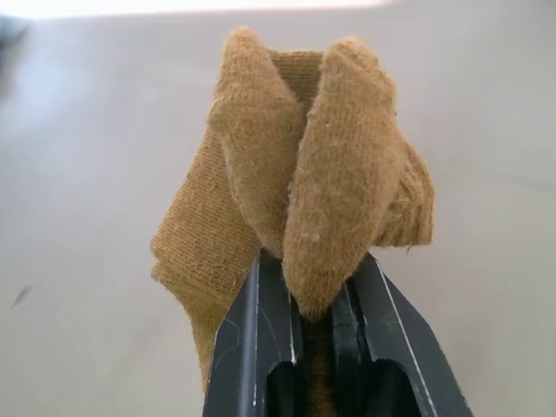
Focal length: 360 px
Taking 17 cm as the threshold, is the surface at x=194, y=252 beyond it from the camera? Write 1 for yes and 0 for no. 0
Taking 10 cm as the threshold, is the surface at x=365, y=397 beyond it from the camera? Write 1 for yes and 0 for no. 0
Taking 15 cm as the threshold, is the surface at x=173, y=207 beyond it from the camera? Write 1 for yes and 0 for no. 0
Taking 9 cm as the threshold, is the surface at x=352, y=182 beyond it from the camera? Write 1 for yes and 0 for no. 0
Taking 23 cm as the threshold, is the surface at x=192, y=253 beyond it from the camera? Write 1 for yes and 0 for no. 0
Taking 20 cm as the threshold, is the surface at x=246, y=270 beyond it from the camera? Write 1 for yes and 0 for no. 0
